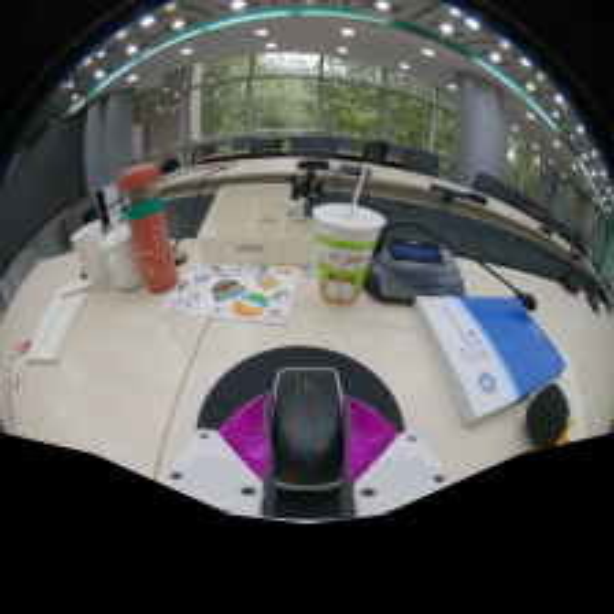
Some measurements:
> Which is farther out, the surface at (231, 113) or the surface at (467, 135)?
the surface at (231, 113)
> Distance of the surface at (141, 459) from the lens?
16 cm
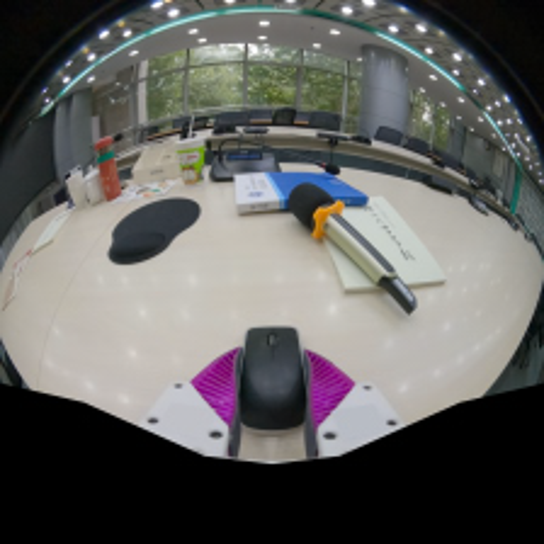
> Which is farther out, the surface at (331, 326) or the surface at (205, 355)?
the surface at (331, 326)
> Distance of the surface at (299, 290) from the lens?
27 cm
